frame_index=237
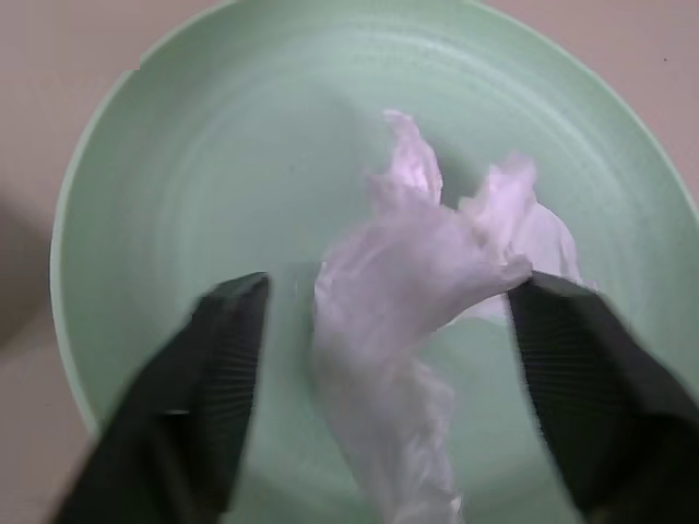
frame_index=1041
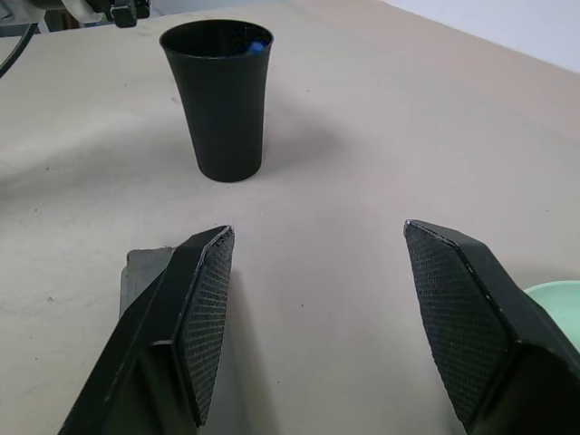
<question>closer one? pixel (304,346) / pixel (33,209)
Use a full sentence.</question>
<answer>Measured from the camera, the closer of pixel (304,346) and pixel (33,209) is pixel (304,346).</answer>
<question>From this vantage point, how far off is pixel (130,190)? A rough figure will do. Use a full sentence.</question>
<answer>Pixel (130,190) is at a depth of 309 millimetres.</answer>
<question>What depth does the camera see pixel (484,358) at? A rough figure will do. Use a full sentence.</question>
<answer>The scene depth at pixel (484,358) is 64 millimetres.</answer>
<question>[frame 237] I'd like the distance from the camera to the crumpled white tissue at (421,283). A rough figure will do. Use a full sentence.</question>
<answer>The distance from the camera to the crumpled white tissue at (421,283) is 96 millimetres.</answer>
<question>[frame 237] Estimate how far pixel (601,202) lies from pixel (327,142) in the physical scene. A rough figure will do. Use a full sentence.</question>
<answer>The Euclidean distance from pixel (327,142) to pixel (601,202) measures 111 millimetres.</answer>
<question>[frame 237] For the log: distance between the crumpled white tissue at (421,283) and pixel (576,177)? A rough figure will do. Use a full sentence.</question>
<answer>The distance from the crumpled white tissue at (421,283) to pixel (576,177) is 115 millimetres.</answer>
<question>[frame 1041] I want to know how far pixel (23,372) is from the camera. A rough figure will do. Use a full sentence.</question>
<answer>Pixel (23,372) has a depth from the camera of 200 millimetres.</answer>
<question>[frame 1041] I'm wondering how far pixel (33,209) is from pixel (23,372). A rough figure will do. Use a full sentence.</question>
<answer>A string stretched from pixel (23,372) to pixel (33,209) would measure 145 millimetres.</answer>
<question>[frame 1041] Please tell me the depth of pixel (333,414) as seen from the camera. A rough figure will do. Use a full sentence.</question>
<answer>The image puts pixel (333,414) at a depth of 174 millimetres.</answer>
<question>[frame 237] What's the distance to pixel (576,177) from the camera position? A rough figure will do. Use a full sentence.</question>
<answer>The image puts pixel (576,177) at a depth of 173 millimetres.</answer>
